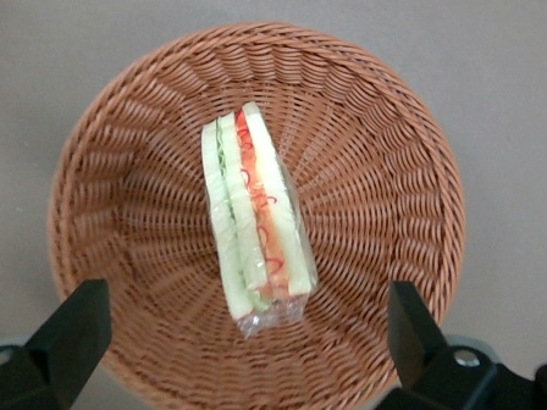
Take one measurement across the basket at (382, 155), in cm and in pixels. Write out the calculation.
Real size ≈ 29.1 cm
Opposite edges: (48, 223), (464, 223)
Size in pixels = 464 - 48 = 416 px
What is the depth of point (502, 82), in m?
0.390
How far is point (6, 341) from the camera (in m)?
0.383
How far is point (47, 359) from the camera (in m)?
0.112
